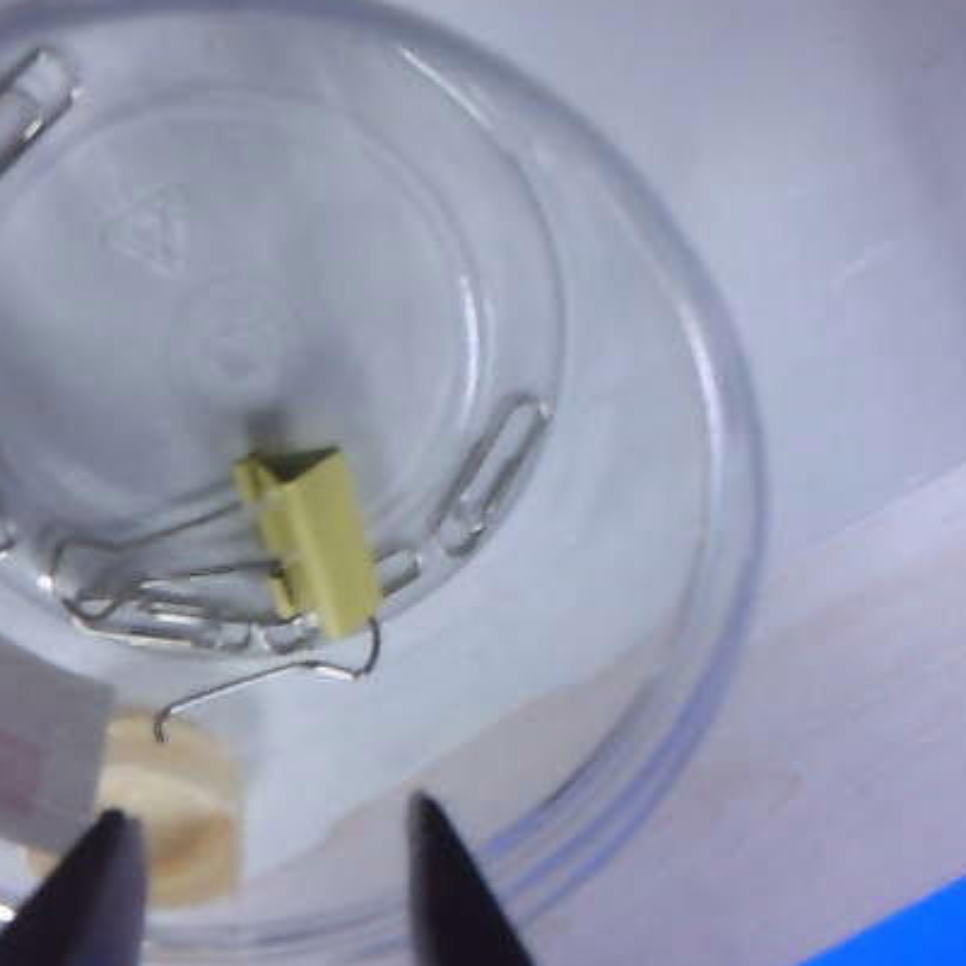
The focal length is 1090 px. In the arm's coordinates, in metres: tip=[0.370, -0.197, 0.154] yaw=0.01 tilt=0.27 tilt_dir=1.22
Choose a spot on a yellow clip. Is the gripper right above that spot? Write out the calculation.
Yellow clip: pixel (302, 497)
Going straight down, the gripper lands at: (278, 558)
Offset right in the image ≈ 0.003 m
Offset up in the image ≈ 0.010 m
Image right, in the arm's axes = (cos(yaw), sin(yaw)) = (cos(0.01), sin(0.01)) = (1.000, 0.010)
Image up, in the arm's axes = (-sin(yaw), cos(yaw)) = (-0.010, 1.000)
Move = offset right × image right + offset up × image up = 0.003 × (1.000, 0.010) + 0.010 × (-0.010, 1.000) = (0.003, 0.010) m
New position = tip + move = (0.370, -0.197) + (0.003, 0.010) = (0.373, -0.187) m
Distance to move = √(0.003² + 0.010²) = 0.010 m
Lined up (within 0.02 m)? 0.010 < 0.02, so yes
